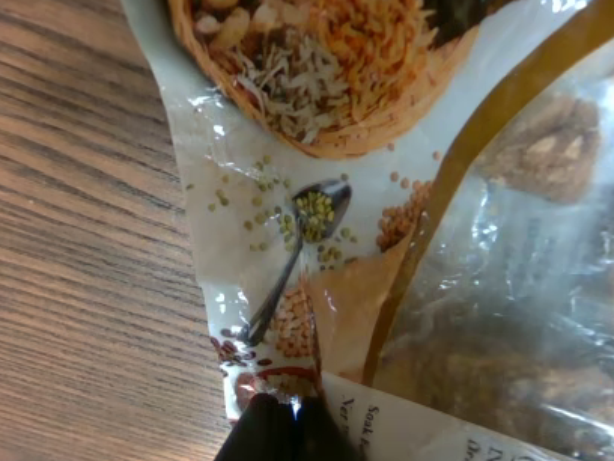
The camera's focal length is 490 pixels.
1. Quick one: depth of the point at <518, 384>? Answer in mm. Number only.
71
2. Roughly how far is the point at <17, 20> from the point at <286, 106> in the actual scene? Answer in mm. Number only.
40
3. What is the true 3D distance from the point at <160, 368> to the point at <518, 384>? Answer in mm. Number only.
75
